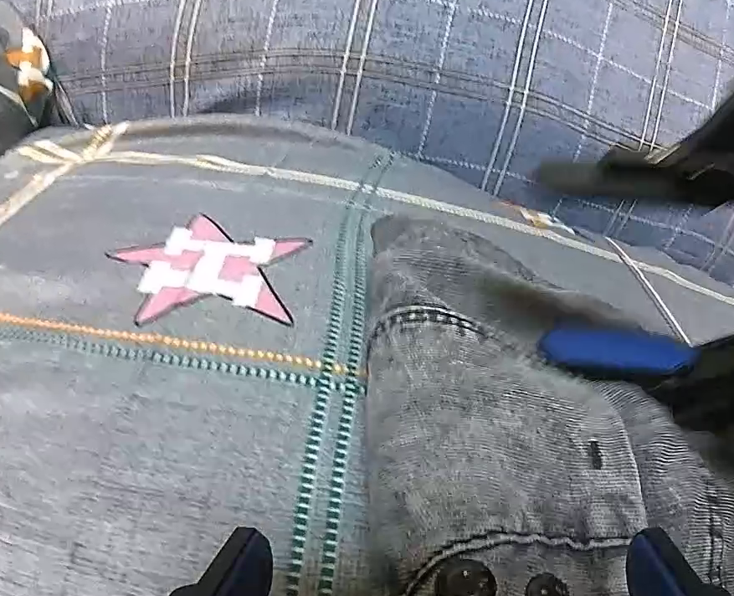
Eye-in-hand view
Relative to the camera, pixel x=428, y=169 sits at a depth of four hundred seventy-six millimetres.
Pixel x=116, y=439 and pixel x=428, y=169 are three hundred eighty-four millimetres apart.
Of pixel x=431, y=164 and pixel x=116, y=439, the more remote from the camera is pixel x=431, y=164.
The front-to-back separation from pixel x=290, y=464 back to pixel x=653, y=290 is two hundred eleven millimetres.
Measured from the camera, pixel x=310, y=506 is one hundred sixty millimetres away.
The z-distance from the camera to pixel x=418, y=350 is one hundred eighty millimetres.
